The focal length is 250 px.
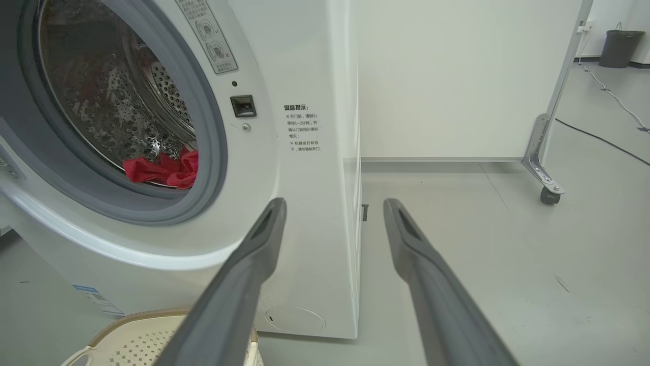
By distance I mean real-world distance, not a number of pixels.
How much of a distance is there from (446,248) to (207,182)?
596 millimetres

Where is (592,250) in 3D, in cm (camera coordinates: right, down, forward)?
(66.3, 12.5, 58.4)

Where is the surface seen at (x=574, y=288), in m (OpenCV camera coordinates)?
(0.544, 0.193, 0.516)

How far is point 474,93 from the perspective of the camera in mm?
738

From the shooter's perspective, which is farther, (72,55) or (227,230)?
(72,55)

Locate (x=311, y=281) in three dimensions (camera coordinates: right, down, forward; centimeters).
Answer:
(-1.9, 12.0, 36.9)

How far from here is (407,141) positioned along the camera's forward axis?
856 mm

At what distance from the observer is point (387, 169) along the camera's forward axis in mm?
1019

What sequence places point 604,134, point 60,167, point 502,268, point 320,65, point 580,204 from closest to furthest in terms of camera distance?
point 320,65 < point 60,167 < point 502,268 < point 580,204 < point 604,134

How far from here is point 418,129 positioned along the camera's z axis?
2.715ft

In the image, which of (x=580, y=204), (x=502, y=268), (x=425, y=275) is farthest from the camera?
(x=580, y=204)

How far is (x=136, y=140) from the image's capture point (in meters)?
0.56

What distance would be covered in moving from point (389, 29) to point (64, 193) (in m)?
0.80

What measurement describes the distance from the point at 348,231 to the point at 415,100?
2.103 ft

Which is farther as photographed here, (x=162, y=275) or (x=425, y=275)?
(x=162, y=275)

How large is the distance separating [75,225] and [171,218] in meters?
0.19

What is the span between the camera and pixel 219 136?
26.3 centimetres

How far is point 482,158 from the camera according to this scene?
2.806ft

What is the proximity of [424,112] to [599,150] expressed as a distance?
2.672ft

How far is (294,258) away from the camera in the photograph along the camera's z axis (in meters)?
0.34

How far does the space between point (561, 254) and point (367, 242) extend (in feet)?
1.56

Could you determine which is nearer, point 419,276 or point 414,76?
point 419,276

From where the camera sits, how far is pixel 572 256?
0.58 metres
